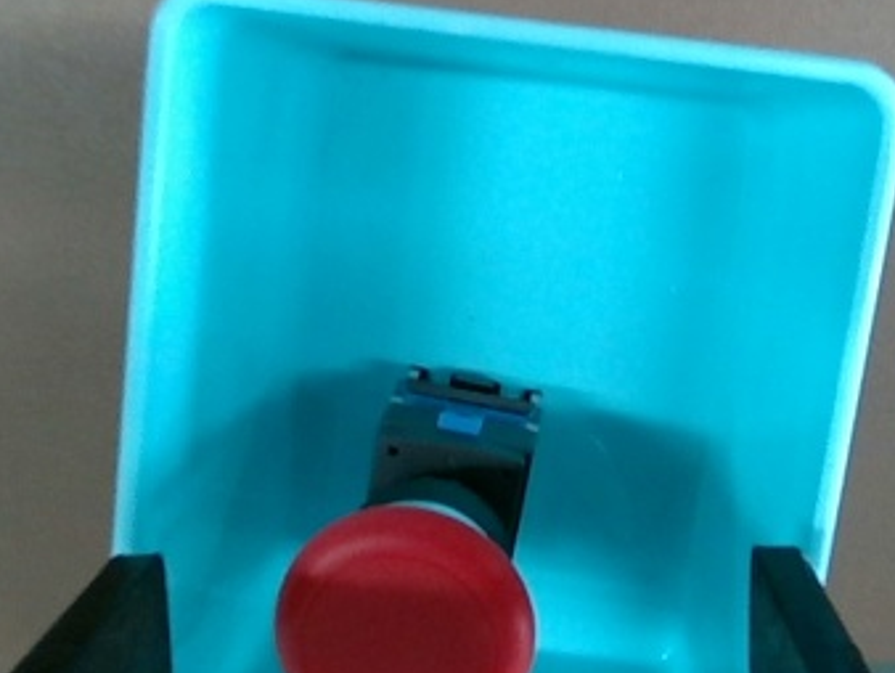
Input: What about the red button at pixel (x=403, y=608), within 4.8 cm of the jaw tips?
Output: Yes.
